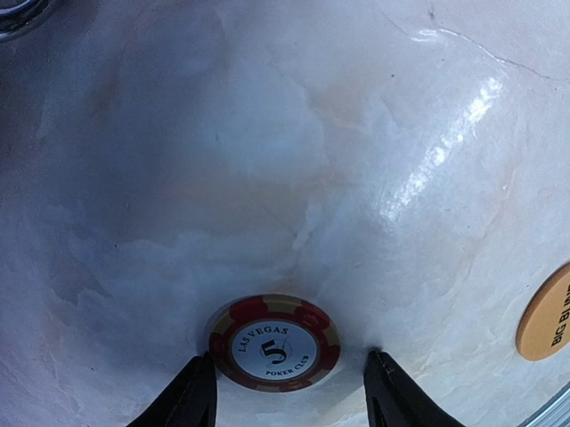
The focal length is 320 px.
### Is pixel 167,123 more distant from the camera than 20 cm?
Nope

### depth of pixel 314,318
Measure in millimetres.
86 mm

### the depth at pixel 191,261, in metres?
0.081 m

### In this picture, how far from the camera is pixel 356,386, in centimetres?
9.8 cm

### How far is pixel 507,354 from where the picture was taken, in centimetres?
9.7 cm

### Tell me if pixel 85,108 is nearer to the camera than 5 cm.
Nope

